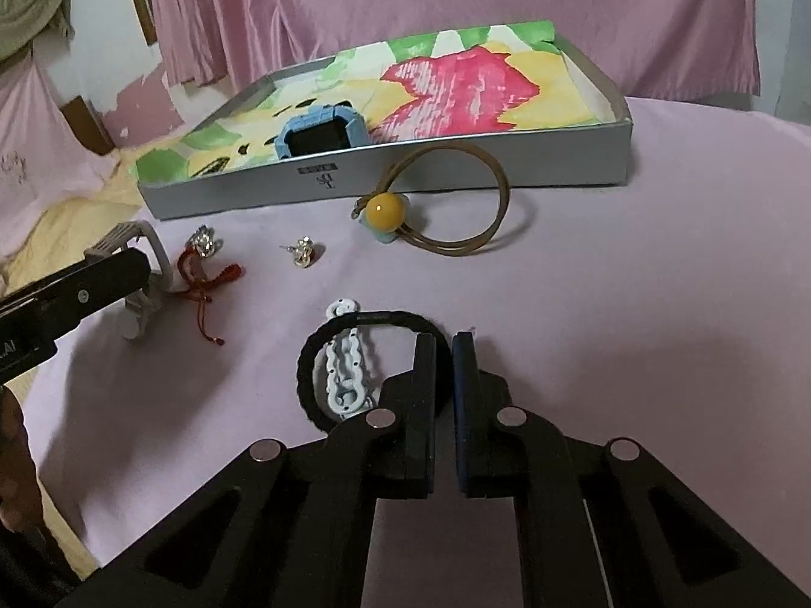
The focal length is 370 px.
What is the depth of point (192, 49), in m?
1.076
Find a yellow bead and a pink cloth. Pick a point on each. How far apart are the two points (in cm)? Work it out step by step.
Yellow bead: pixel (385, 212), depth ~ 16.2 cm
Pink cloth: pixel (723, 310), depth ~ 11.7 cm
Offset across the image ~ 14.6 cm
Depth offset = 16.2 - 11.7 = 4.5 cm
Distance = sqrt(offset across the image**2 + depth offset**2) = sqrt(14.6**2 + 4.5**2) = 15.3 cm
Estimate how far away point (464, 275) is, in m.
0.154
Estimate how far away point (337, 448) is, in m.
0.065
